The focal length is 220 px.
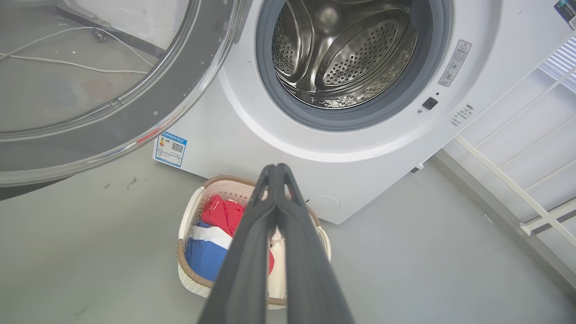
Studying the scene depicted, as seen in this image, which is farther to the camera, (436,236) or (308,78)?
(436,236)

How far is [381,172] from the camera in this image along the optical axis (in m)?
0.56

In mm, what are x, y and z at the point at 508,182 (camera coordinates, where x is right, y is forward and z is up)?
(1616, 1529, -187)

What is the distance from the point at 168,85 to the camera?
0.901 feet

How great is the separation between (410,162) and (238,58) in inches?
18.10

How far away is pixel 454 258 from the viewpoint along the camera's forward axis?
37.62 inches

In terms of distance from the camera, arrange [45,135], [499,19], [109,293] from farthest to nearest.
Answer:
[109,293], [499,19], [45,135]

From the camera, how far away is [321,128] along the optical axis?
50.9 centimetres

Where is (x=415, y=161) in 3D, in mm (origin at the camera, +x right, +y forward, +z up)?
(316, 534, -10)

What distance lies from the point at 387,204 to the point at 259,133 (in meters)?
0.77

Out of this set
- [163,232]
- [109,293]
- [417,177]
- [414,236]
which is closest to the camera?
[109,293]

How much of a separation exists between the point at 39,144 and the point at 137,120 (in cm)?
9.2

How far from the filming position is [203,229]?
441 millimetres

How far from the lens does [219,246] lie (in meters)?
0.42

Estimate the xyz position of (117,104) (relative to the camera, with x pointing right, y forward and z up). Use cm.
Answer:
(-20.5, 26.2, 6.4)

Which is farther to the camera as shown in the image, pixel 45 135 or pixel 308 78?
pixel 308 78

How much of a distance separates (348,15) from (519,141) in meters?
1.65

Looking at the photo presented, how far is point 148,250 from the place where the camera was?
47.0 centimetres

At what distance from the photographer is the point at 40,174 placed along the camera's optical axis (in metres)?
0.19

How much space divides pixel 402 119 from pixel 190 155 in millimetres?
518

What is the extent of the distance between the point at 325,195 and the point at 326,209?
69 mm

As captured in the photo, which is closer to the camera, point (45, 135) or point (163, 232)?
point (45, 135)

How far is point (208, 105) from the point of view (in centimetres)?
46.6
